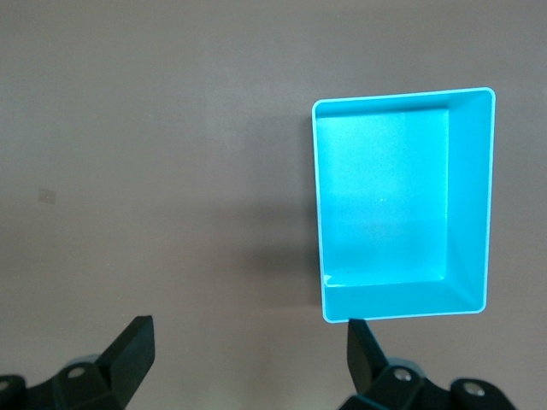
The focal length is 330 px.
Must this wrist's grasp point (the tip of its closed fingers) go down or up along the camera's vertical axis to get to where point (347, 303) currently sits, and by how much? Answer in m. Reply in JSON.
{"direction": "down", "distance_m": 0.097}

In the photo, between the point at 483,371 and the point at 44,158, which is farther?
the point at 483,371

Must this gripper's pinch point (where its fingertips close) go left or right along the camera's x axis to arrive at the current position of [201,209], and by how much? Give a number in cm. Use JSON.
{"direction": "left", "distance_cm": 11.5}

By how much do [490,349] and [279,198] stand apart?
1.572 ft

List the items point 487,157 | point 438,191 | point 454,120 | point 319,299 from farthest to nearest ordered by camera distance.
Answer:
point 319,299 > point 438,191 > point 454,120 > point 487,157

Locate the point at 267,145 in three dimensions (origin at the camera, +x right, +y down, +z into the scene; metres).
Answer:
(-0.014, -0.099, 0.542)

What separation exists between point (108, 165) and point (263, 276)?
1.062 feet

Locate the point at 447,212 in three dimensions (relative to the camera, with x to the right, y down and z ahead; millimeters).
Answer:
(290, 10, 556)

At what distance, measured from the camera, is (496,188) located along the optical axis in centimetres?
54.9

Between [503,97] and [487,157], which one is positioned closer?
[487,157]

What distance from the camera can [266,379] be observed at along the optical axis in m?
0.617

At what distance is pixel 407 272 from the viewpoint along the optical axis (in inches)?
22.71

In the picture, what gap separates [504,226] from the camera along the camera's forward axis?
1.839 feet

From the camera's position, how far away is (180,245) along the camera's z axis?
57.3cm

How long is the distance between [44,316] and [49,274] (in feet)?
0.275

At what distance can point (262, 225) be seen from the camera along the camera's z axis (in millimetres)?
565

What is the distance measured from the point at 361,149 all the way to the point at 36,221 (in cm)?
56.8

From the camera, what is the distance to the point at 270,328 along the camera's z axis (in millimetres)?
599

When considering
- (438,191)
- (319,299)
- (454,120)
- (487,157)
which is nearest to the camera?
(487,157)

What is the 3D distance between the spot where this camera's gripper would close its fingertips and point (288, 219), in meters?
0.402

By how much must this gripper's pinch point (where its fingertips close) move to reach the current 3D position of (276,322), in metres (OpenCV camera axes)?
(0.012, 0.150, 0.433)

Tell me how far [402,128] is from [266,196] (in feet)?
0.811

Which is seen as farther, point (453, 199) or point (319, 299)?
point (319, 299)

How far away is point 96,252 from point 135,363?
0.517 meters

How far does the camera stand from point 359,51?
51.5 centimetres

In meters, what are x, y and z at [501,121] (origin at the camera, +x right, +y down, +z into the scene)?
(0.365, -0.137, 0.530)

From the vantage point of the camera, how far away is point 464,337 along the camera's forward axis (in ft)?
1.961
